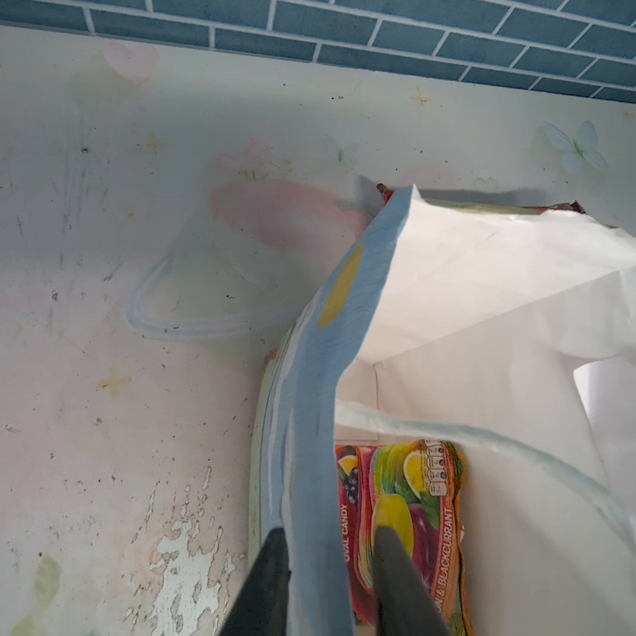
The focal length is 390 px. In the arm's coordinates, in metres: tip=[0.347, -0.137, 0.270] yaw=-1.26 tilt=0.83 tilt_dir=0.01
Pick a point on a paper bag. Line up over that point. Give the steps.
Paper bag: at (524, 324)
Going straight down, the gripper lands at: (329, 533)
Error right in the image ≈ 0.140 m
Error up in the image ≈ 0.079 m
Image right, in the arm's axes = (cos(yaw), sin(yaw)) = (cos(-1.26), sin(-1.26)) = (0.306, -0.952)
Image up, in the arm's axes = (-sin(yaw), cos(yaw)) = (0.952, 0.306)
Move = error right · image right + error up · image up = 0.140 · (0.306, -0.952) + 0.079 · (0.952, 0.306) = (0.118, -0.109) m
Target = tip + move = (0.347, -0.137) + (0.118, -0.109) = (0.465, -0.246) m
Distance to move = √(0.118² + (-0.109)²) = 0.161 m
Lined up already (within 0.02 m)? 0.161 ≥ 0.02, so no
